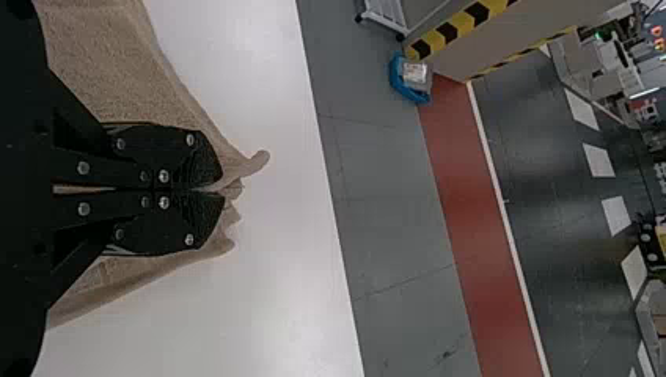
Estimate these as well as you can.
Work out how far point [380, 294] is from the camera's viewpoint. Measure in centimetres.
About 152.7 cm.

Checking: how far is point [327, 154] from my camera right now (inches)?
About 60.0 in.

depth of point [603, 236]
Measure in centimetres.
About 476.8 cm.

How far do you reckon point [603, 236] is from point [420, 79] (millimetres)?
About 4464 mm.

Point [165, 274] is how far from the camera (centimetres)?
About 25.1 cm.

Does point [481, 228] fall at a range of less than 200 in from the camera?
Yes.

